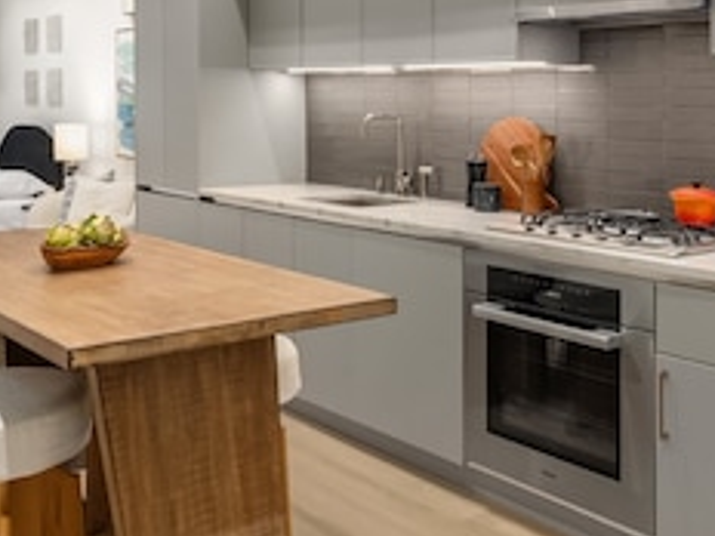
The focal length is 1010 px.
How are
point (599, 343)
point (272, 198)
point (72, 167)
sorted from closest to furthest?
point (599, 343) < point (272, 198) < point (72, 167)

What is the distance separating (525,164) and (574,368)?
2.85 ft

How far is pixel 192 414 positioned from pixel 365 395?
162 cm

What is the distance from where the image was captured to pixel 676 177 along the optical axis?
10.2 feet

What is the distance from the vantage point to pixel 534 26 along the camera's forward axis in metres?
3.21

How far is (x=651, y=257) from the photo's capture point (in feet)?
8.46

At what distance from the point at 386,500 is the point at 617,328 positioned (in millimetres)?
1027

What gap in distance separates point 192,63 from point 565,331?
2.25 meters

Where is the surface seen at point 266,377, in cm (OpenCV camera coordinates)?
(-19, 22, 219)

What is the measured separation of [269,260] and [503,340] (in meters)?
1.23

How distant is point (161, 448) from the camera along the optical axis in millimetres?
2065

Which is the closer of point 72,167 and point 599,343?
point 599,343

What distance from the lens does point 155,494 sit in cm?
206

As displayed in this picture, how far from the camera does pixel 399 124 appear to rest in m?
4.18

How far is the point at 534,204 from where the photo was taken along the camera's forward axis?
3.47m

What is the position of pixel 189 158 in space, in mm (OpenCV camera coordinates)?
(-726, -485, 4397)

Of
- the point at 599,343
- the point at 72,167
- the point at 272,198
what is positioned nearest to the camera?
the point at 599,343

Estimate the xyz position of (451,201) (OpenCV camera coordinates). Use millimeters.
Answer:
(376, -271, 4005)

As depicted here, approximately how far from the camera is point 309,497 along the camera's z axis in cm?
334

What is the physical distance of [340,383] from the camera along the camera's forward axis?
12.5ft

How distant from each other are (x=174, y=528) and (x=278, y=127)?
2.76m
